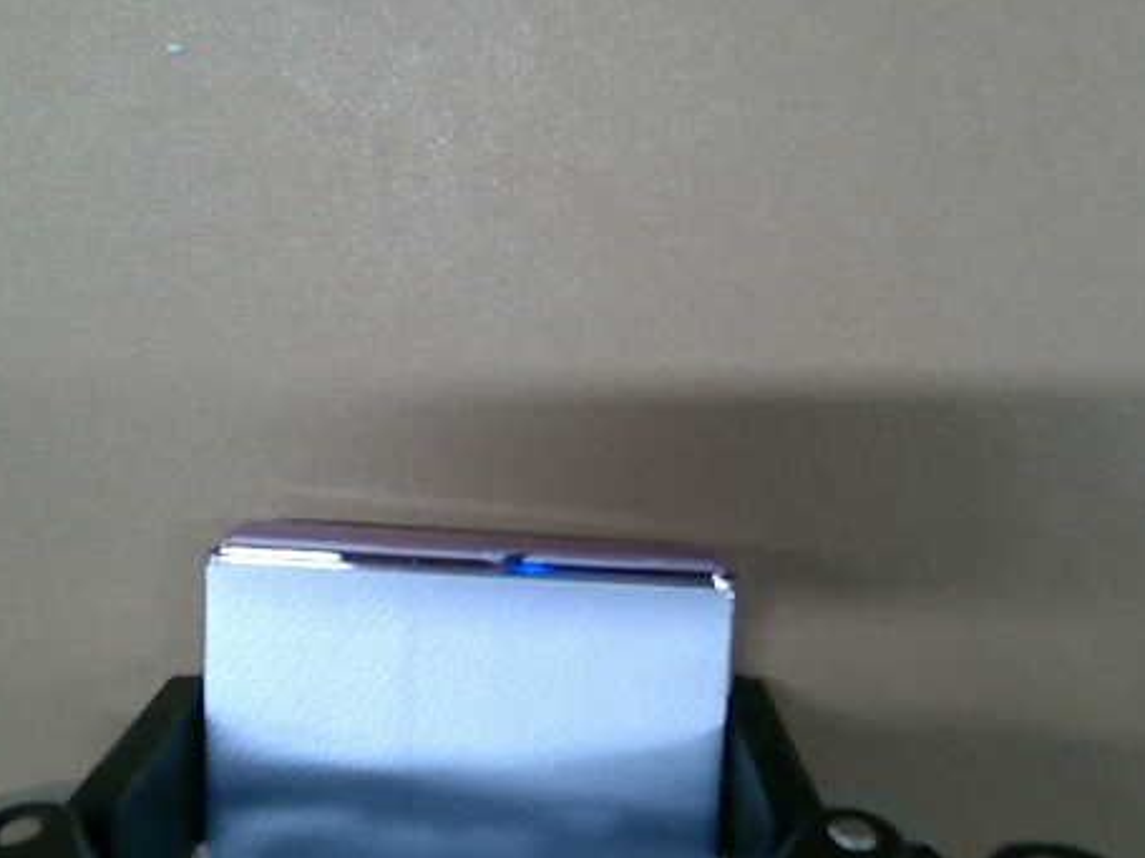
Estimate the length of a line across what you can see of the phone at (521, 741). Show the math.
Physical span: about 7.1 cm
Edge pixels: (207, 741), (720, 741)
Span in the image = 720 - 207 = 513 px
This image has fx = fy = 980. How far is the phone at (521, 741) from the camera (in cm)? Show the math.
Distance = focal length * physical span / span in the image = 980 * 7.1 / 513 = 13.6 cm
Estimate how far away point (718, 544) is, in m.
0.15
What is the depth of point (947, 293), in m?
0.14
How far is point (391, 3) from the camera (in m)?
0.14
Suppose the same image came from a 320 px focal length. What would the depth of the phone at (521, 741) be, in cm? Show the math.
Distance = focal length * physical span / span in the image = 320 * 7.1 / 513 = 4.4 cm
